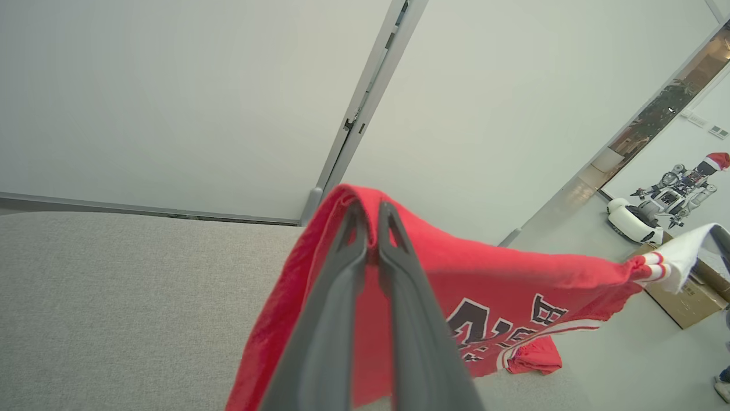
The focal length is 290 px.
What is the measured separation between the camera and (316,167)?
0.88 meters

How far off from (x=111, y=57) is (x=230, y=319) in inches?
22.95

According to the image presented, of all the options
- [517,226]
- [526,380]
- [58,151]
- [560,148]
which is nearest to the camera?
[526,380]

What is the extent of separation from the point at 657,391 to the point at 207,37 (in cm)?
253.3

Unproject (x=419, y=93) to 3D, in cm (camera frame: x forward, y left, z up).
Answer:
(79.7, -15.4, 32.1)

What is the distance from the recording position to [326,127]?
2.610 ft

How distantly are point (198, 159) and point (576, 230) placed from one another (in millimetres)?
3415

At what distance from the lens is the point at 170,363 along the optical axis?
1.111ft

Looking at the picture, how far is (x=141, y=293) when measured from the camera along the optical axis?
14.92 inches

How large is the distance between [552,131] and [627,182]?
387.2 cm

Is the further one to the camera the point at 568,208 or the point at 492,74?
the point at 568,208

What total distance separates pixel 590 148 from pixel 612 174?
3785 millimetres

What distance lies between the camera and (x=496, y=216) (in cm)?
132.0

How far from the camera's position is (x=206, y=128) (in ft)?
2.29

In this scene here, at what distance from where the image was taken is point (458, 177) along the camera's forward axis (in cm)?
107.7

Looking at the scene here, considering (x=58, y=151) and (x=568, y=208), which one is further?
(x=568, y=208)

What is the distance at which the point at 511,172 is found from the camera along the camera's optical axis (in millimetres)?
1133

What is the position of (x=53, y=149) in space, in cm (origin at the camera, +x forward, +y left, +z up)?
(62.2, 73.9, 13.1)

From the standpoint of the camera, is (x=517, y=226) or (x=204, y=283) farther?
(x=517, y=226)

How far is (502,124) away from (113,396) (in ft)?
3.62

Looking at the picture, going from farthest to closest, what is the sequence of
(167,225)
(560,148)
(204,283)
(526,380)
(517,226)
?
(517,226)
(560,148)
(526,380)
(167,225)
(204,283)

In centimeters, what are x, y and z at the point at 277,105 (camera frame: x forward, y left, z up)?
(71.0, 22.4, 25.6)

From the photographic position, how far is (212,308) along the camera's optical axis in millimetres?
405
